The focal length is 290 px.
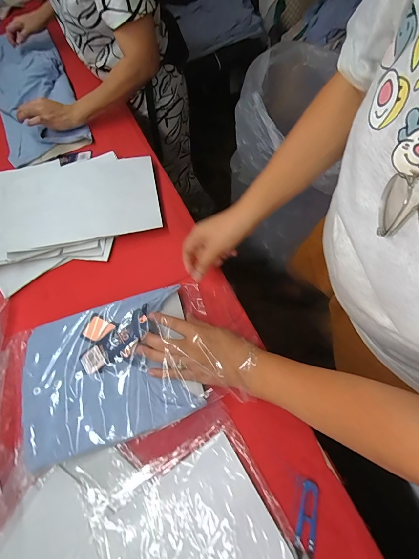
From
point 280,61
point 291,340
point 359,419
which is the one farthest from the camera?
point 291,340

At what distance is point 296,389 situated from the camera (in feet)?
1.204

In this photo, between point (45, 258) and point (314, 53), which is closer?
point (45, 258)

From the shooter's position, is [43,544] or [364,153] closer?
[364,153]

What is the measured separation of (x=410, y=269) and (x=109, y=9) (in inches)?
30.02

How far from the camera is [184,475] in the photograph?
42.2 centimetres

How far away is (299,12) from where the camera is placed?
3.581ft

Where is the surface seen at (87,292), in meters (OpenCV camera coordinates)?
(-0.243, 0.023, 0.565)

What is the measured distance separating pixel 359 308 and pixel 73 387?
0.416 metres

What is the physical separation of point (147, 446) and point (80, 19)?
2.903 feet

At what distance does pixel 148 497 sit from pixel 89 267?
38.3cm

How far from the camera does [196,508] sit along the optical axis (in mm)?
411

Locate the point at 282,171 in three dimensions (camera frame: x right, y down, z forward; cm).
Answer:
(10.9, -16.3, 41.5)

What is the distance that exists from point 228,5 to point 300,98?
27.92 inches

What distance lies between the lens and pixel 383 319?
335 mm

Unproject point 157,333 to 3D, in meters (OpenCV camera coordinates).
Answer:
(-0.080, 0.079, 0.441)

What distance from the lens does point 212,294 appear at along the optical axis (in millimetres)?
522

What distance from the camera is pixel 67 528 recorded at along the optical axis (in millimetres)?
407

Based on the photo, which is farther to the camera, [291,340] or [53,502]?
[291,340]

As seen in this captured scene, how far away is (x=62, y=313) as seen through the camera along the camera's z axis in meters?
0.552

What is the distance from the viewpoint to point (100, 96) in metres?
0.664

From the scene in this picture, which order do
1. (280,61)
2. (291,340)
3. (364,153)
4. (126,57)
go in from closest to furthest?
(364,153) → (126,57) → (280,61) → (291,340)

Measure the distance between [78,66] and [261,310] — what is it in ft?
3.665
